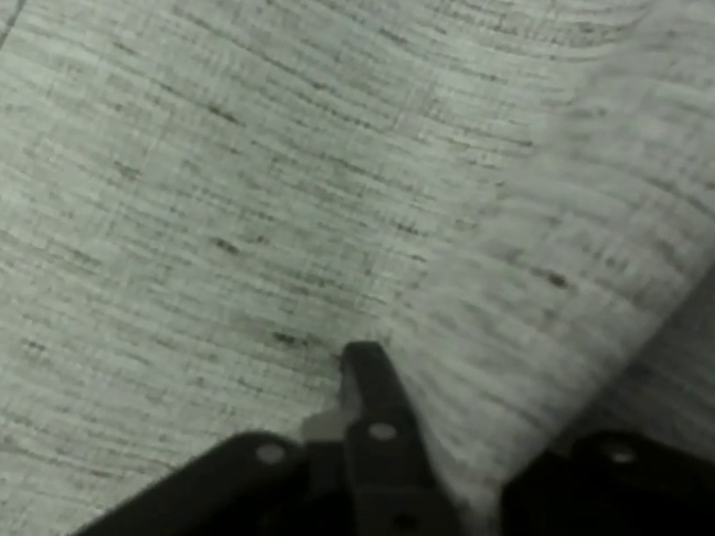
Q: Estimate how far from the lens the surface at (372, 463) is. In millimeters, please. Just the number.
A: 115
Q: Q: distance between the surface at (454, 479) and the surface at (493, 414)? In millimeters, please. Just the number.
A: 12
Q: distance camera the surface at (493, 414)
In millimeters, please. Just the number.
A: 119
Q: What's the range from the camera to the surface at (237, 467)? In millimeters, please. Just the number.
A: 113
Q: the depth at the surface at (608, 312)? In millimeters, please. Just the number.
A: 120
Q: Range to the surface at (461, 490)? In millimeters, please. Just the number.
A: 114
